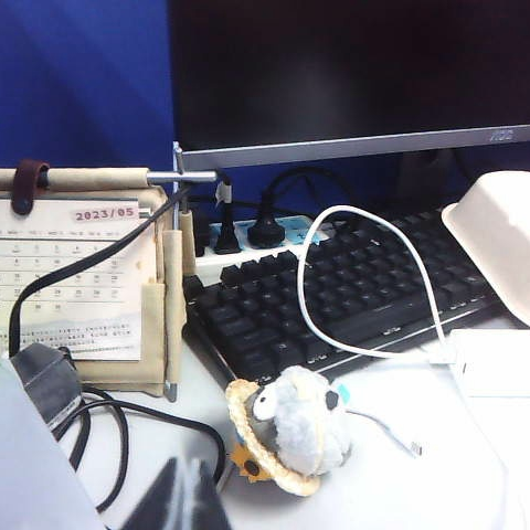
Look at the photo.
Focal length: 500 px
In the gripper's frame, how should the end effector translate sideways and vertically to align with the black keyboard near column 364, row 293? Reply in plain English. Go 114 mm right and 142 mm down.
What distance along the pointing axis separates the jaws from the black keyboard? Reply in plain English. The black keyboard: 290 mm.
